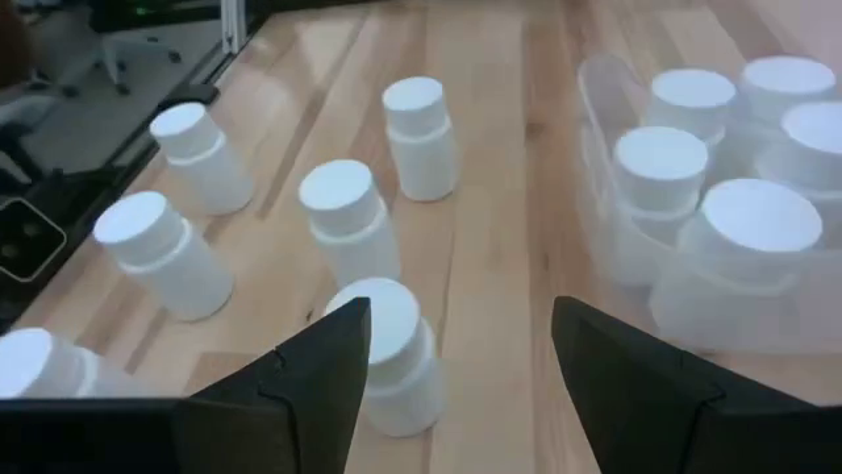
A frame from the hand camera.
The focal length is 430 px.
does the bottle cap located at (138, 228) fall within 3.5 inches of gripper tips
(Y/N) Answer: N
